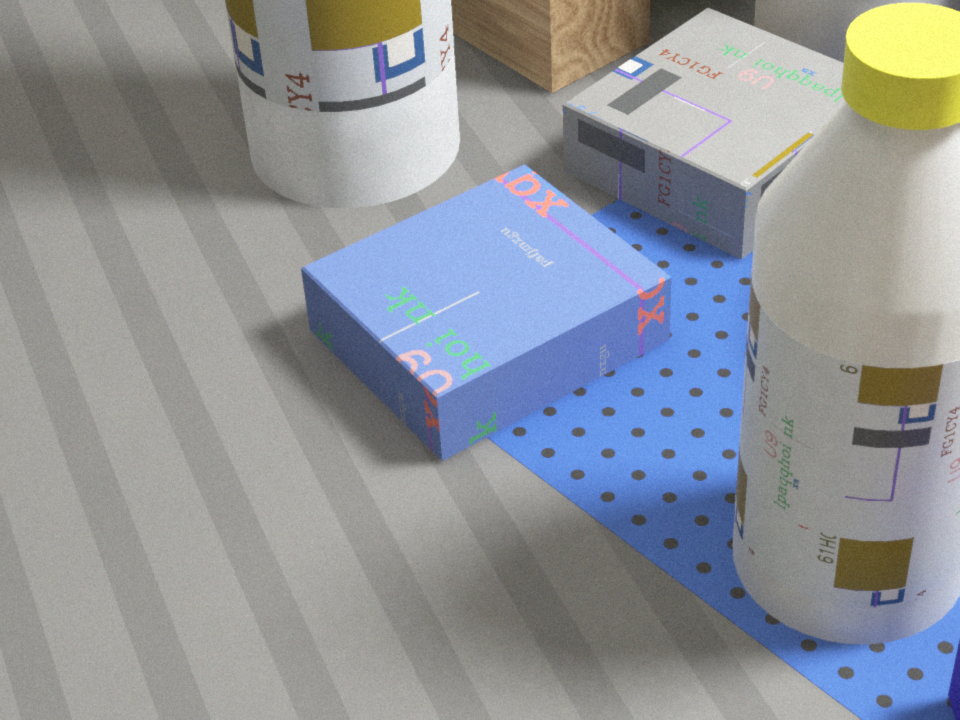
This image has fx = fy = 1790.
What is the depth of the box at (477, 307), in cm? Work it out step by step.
True span ≈ 9.2 cm
Edge pixels: (355, 373), (615, 234)
Apparent span = √((615 - 355)² + (373 - 234)²) = 295 px
Depth = focal length · true span / apparent span = 1790 · 9.2 / 295 = 55.8 cm
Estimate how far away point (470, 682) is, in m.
0.466
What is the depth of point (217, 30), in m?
0.712
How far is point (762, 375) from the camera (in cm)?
43.1
